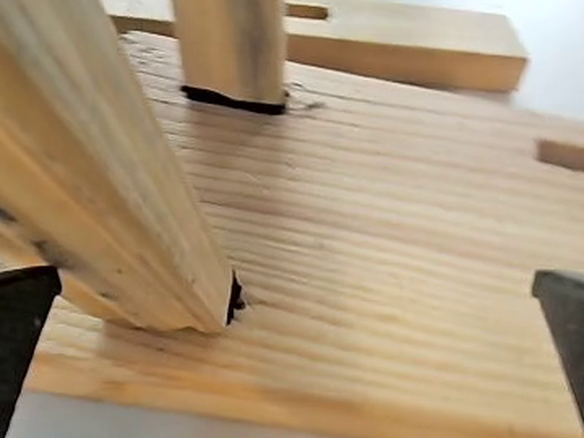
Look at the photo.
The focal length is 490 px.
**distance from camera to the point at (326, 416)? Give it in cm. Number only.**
12.4

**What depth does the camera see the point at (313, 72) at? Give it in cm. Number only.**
19.8

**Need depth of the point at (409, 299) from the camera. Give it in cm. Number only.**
13.8

